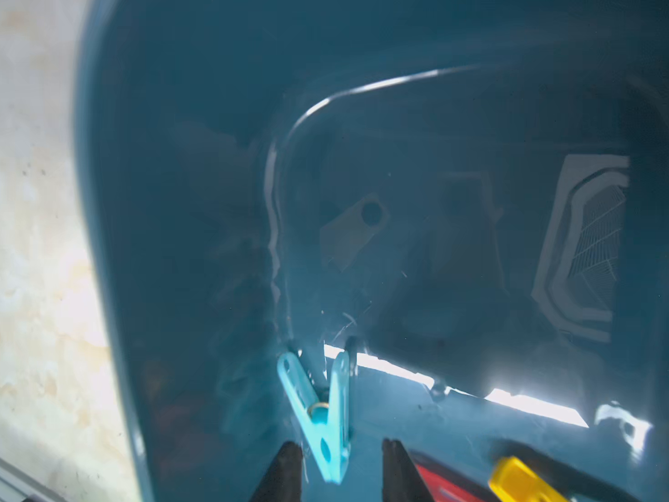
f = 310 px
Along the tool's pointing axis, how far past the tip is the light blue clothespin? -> 2.5 centimetres
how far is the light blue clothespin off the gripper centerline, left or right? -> left: 0.9 centimetres
